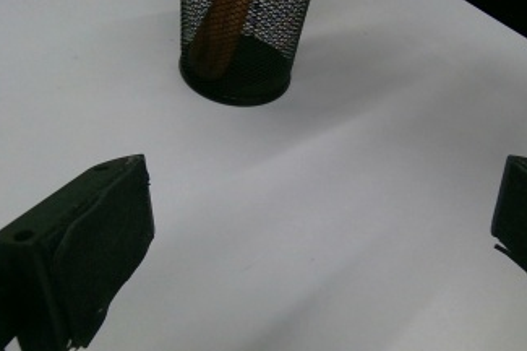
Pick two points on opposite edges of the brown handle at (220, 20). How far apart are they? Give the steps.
Real size ≈ 2.2 cm
Endpoints: (206, 15), (241, 29)
Size in pixels = √((241 - 206)² + (29 - 15)²) = 38 px
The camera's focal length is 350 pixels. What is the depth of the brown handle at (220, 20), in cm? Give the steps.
Depth = focal length · real size / size in pixels = 350 · 2.2 / 38 = 20.3 cm
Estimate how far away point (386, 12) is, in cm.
39.8
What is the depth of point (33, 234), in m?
0.056
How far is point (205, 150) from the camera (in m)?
0.213
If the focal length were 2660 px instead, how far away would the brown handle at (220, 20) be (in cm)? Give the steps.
Depth = focal length · real size / size in pixels = 2660 · 2.2 / 38 = 154.0 cm
